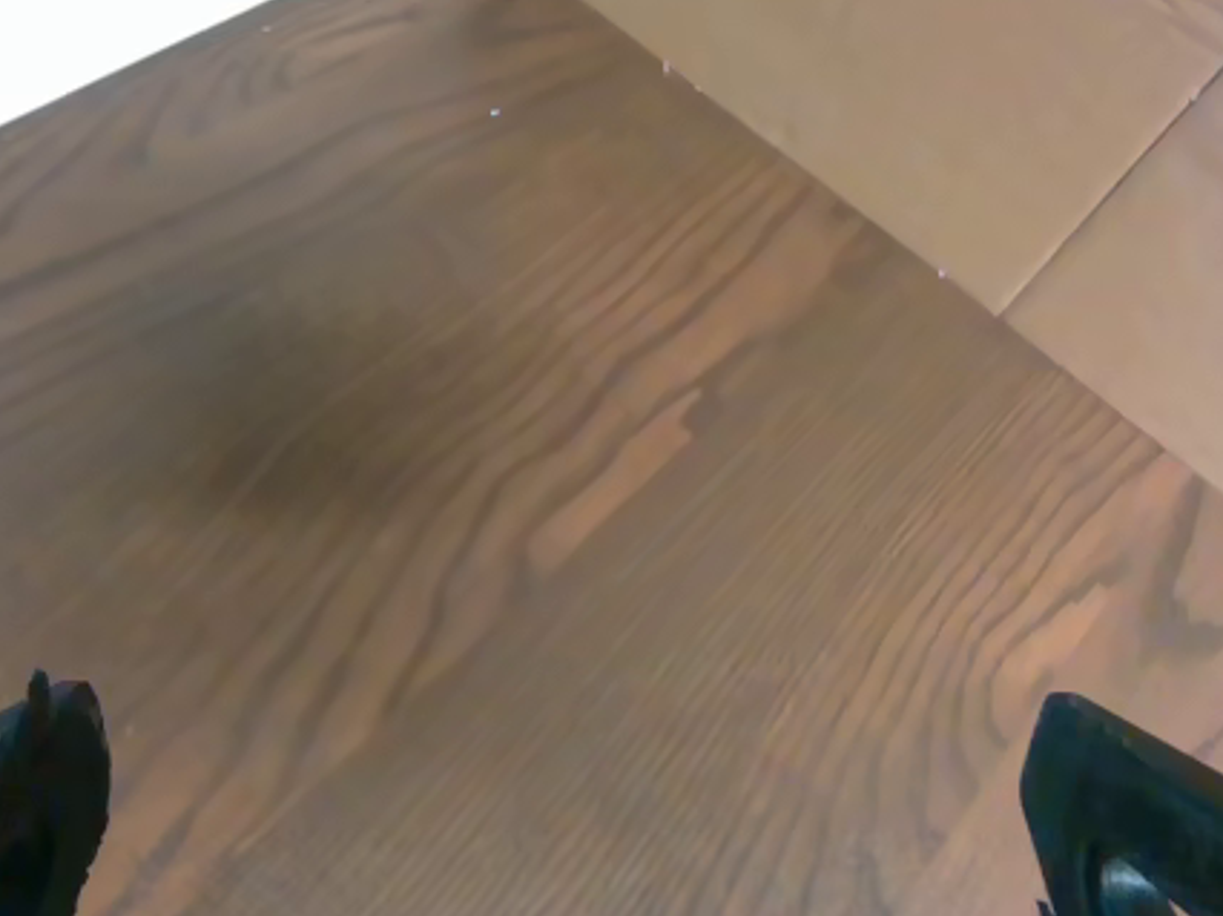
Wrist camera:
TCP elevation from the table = 265 millimetres
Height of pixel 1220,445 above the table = 21 millimetres
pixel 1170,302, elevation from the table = 67 millimetres
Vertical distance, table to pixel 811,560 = 0 millimetres
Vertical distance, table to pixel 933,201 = 34 millimetres
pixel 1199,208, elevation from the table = 112 millimetres
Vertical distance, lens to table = 364 millimetres
